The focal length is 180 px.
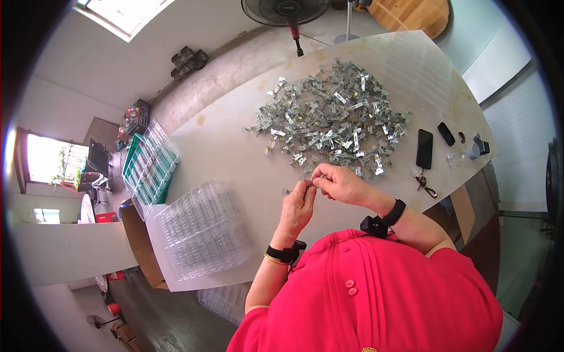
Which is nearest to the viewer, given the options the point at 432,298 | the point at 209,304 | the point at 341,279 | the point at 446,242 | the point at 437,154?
the point at 432,298

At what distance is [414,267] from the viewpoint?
172 mm

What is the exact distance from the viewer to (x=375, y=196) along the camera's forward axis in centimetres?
31.4

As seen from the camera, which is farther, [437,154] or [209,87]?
[209,87]

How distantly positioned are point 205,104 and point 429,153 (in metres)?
2.07

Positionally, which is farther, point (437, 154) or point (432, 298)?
point (437, 154)

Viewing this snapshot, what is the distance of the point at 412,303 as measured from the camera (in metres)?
0.13

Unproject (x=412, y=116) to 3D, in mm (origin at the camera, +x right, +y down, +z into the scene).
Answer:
(553, -285, 604)

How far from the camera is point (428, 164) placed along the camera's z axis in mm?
575

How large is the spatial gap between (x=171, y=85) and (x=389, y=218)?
9.735 ft

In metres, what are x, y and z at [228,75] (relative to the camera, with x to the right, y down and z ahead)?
(-0.663, -1.242, 1.768)

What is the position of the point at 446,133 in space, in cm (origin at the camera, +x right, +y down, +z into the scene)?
(72.5, -22.3, 54.5)

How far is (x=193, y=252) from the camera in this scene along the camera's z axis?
67.1cm

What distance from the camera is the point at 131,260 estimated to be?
1.29 m

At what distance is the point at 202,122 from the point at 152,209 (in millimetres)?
517

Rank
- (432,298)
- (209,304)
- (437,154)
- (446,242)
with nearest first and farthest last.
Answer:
(432,298) → (446,242) → (437,154) → (209,304)

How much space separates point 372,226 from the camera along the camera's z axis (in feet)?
1.14

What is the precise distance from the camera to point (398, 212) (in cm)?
31.0

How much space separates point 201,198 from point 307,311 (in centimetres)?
60.5

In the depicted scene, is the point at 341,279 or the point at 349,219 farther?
the point at 349,219

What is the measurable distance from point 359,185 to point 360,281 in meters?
0.19

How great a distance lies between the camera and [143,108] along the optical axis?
1.95 m

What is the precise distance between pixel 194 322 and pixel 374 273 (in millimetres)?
2562
